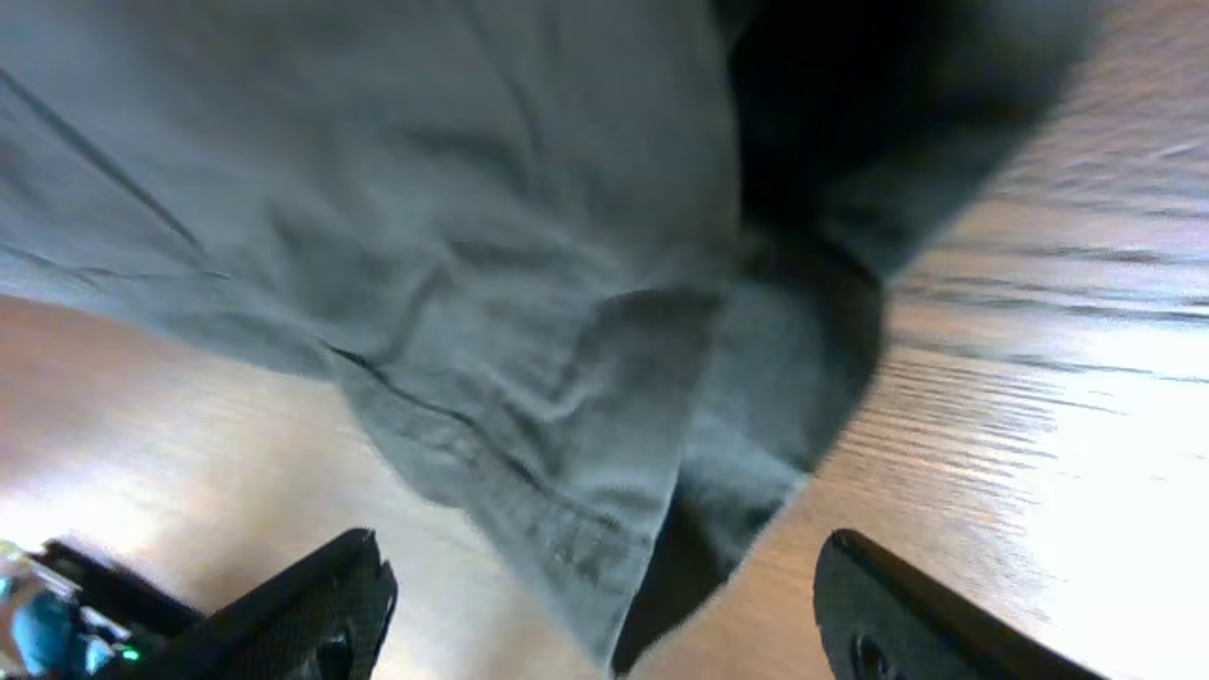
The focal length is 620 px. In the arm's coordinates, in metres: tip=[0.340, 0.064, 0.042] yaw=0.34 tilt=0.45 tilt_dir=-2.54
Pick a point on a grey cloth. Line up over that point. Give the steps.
Grey cloth: at (397, 195)
Spot straight below the gripper: (697, 391)
Error right in the picture ≈ -0.080 m
Error up in the picture ≈ 0.032 m
Picture right, in the arm's axes = (cos(yaw), sin(yaw)) = (cos(0.34), sin(0.34)) = (0.943, 0.333)
Picture up, in the arm's axes = (-sin(yaw), cos(yaw)) = (-0.333, 0.943)
Move = error right · picture right + error up · picture up = -0.080 · (0.943, 0.333) + 0.032 · (-0.333, 0.943) = (-0.086, 0.004) m
Goal = tip + move = (0.340, 0.064) + (-0.086, 0.004) = (0.254, 0.068) m
Distance to move = √((-0.086)² + 0.004²) = 0.086 m
Lined up before the move (within 0.02 m)? 0.086 ≥ 0.02, so no
